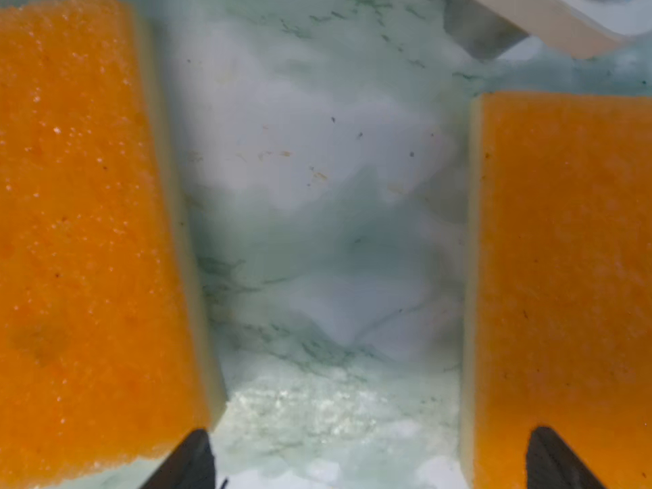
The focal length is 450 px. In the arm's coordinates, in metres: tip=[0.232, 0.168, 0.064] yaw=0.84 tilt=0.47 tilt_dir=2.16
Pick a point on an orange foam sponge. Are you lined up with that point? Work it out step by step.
Orange foam sponge: pixel (6, 124)
Going straight down, the gripper lands at: (343, 355)
Error right in the picture ~ -0.088 m
Error up in the picture ~ 0.068 m
Picture right, in the arm's axes = (cos(yaw), sin(yaw)) = (cos(0.84), sin(0.84)) = (0.667, 0.745)
Picture up, in the arm's axes = (-sin(yaw), cos(yaw)) = (-0.745, 0.667)
Move = error right * picture right + error up * picture up = -0.088 * (0.667, 0.745) + 0.068 * (-0.745, 0.667) = (-0.109, -0.020) m
New position = tip + move = (0.232, 0.168) + (-0.109, -0.020) = (0.123, 0.148) m
Distance to move = sqrt((-0.109)**2 + (-0.020)**2) = 0.111 m
Lined up (within 0.02 m)? 0.111 >= 0.02, so no
